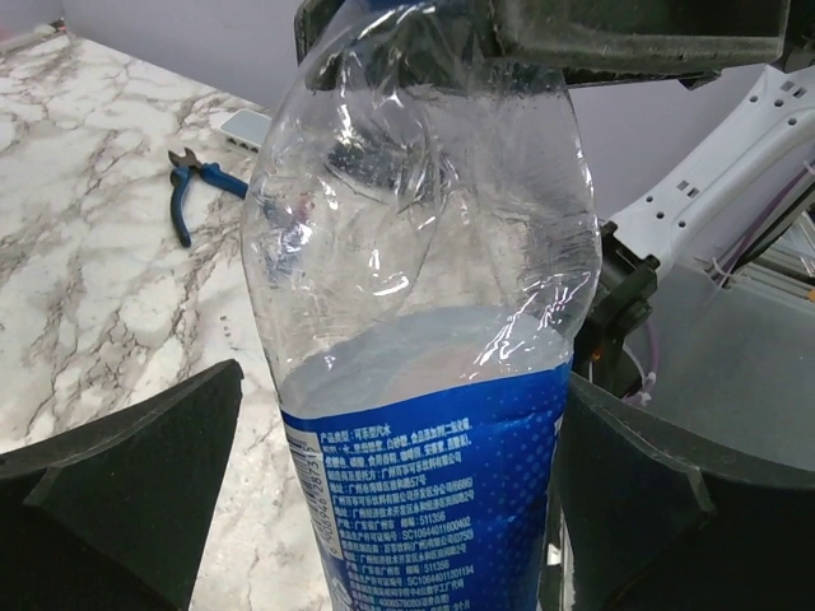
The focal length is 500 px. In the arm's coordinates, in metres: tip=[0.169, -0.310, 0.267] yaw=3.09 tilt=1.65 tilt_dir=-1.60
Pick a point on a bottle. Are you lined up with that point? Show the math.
Bottle: at (420, 232)
Going straight down, the gripper lands at: (304, 603)
Offset right in the picture ≈ -0.007 m (as if seen from straight overhead; perspective puts the point's pixel right of the landing spot)
Offset up in the picture ≈ -0.016 m (as if seen from straight overhead; perspective puts the point's pixel above the landing spot)
Picture right, in the arm's axes = (cos(yaw), sin(yaw)) = (cos(3.09), sin(3.09)) = (-0.999, 0.052)
Picture up, in the arm's axes = (-sin(yaw), cos(yaw)) = (-0.052, -0.999)
Move = offset right × picture right + offset up × picture up = -0.007 × (-0.999, 0.052) + (-0.016) × (-0.052, -0.999) = (0.008, 0.016) m
New position = tip + move = (0.169, -0.310) + (0.008, 0.016) = (0.177, -0.294) m
Distance to move = √(0.008² + 0.016²) = 0.018 m
Lined up (within 0.02 m)? 0.018 < 0.02, so yes
